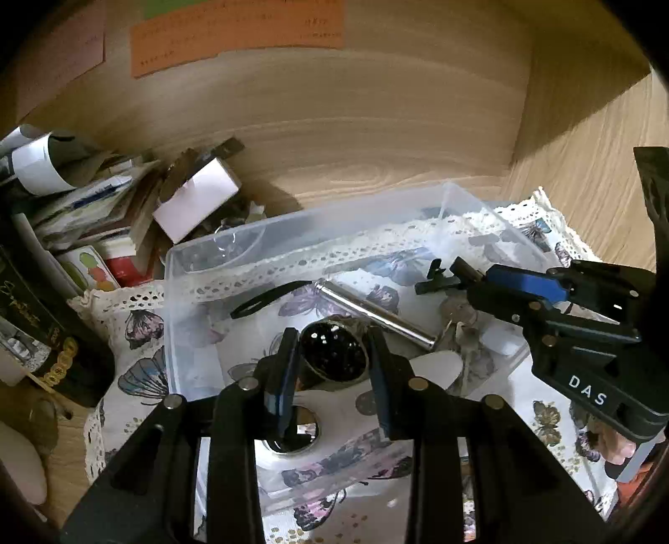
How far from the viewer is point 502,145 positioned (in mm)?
311

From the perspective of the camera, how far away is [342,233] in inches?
8.90

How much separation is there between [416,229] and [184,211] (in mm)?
232

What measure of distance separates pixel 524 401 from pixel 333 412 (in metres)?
0.15

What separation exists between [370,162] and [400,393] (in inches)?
10.57

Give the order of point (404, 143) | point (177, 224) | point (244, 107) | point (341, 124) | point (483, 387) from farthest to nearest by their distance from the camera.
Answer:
point (404, 143) > point (341, 124) > point (244, 107) > point (177, 224) > point (483, 387)

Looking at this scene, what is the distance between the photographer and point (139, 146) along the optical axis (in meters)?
0.17

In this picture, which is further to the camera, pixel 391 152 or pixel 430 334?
pixel 391 152

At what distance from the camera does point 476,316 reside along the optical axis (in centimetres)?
19.0

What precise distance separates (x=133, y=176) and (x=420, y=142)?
306 mm

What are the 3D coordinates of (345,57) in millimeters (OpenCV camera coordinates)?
(12, -209, 187)

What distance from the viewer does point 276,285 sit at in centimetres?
21.7

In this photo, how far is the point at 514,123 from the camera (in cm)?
28.5

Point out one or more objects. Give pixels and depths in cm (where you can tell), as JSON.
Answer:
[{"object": "silver rod", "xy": [376, 314], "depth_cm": 19.0}, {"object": "white box", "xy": [195, 200], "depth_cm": 17.4}, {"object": "clear plastic bin", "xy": [301, 221]}]

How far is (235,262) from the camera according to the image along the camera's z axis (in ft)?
0.61

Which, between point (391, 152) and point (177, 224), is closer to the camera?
point (177, 224)

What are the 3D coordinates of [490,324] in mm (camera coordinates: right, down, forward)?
(123, 42, 171)

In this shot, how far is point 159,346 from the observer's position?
16.0 centimetres
